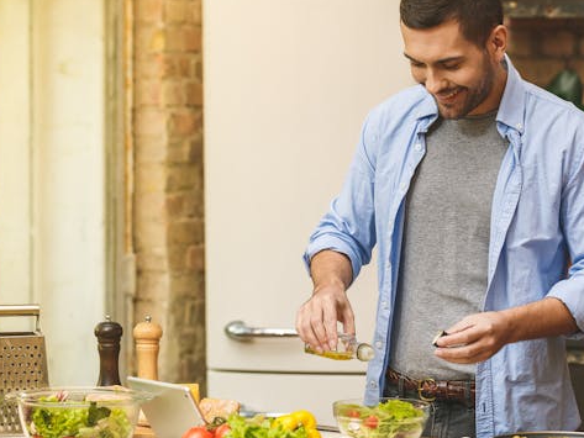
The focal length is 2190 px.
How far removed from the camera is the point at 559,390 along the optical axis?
15.0 feet

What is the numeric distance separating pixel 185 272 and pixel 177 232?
143 mm

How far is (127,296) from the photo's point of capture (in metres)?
7.47

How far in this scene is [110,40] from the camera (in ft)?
24.5

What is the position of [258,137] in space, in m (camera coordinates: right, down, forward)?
(-0.11, -0.26, 6.90)

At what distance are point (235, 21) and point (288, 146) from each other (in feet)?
1.42

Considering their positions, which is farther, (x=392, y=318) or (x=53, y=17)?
(x=53, y=17)

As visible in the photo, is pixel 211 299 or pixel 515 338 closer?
pixel 515 338

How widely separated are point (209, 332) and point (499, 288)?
8.62 feet

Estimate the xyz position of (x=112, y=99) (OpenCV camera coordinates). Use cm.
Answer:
(-61, -41, 749)

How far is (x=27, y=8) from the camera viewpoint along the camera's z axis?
7.07 m

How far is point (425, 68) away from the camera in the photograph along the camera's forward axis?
439 cm

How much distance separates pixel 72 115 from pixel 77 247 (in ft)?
1.45

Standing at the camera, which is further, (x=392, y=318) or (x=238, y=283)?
(x=238, y=283)

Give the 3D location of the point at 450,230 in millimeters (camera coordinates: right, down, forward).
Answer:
(330, 23, 4568)

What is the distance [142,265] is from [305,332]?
10.7ft

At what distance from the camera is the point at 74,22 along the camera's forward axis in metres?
7.29

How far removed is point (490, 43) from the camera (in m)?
4.42

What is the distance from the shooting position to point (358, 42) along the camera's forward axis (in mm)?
6772

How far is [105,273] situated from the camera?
7.48 meters

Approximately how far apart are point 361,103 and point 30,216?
1164 mm
